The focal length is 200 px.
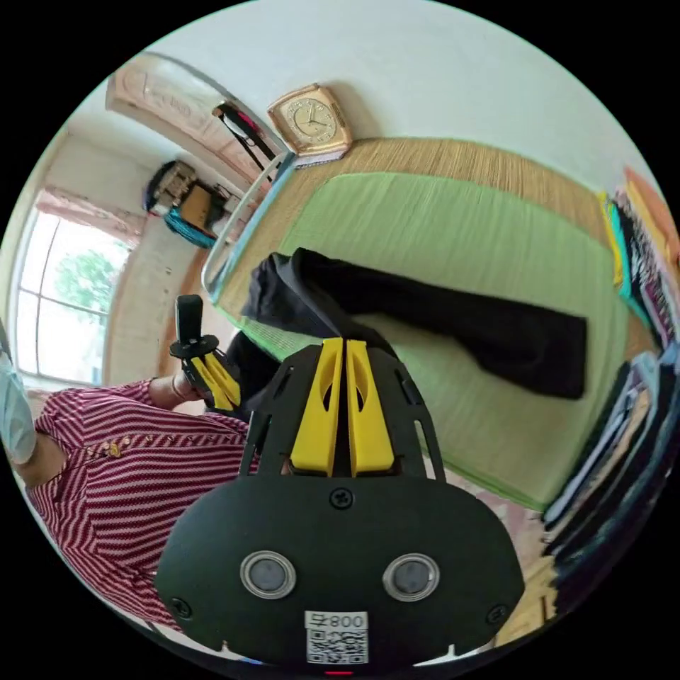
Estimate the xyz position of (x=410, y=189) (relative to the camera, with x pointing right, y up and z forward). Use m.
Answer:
(0.206, 0.479, 0.486)

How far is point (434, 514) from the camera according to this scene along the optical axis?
3.9 centimetres

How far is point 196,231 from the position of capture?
1742 mm

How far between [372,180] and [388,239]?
29.5 centimetres

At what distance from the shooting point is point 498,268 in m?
0.36

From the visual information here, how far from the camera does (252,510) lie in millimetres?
39

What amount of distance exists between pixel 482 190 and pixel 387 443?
0.69 m

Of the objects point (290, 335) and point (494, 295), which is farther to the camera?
point (290, 335)

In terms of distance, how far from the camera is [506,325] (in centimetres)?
31.1

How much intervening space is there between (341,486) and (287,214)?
92.8 centimetres

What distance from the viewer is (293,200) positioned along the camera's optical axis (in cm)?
72.9

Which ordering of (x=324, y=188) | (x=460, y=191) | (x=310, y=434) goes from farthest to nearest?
1. (x=324, y=188)
2. (x=460, y=191)
3. (x=310, y=434)

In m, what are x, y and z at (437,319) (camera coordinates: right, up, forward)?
(0.190, 0.050, 0.378)

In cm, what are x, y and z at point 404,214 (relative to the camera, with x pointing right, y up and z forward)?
(17.2, 36.9, 48.5)

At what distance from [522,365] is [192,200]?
9.130 ft

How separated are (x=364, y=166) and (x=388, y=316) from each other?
0.64 m

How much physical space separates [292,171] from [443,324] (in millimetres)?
1076

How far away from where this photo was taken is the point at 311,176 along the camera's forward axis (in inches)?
28.23

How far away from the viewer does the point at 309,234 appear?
25.03 inches

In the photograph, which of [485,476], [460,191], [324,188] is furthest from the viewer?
[324,188]

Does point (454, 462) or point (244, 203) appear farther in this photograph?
point (244, 203)

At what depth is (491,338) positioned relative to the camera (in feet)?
1.04
